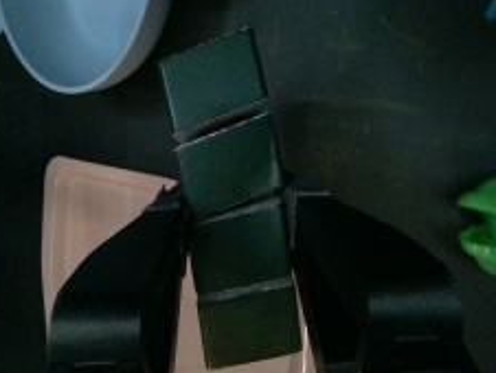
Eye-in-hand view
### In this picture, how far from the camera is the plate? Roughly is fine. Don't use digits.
two hundred forty-two millimetres

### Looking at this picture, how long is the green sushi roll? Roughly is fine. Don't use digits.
thirty-three millimetres

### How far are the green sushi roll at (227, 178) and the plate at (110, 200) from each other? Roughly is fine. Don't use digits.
one hundred forty-six millimetres

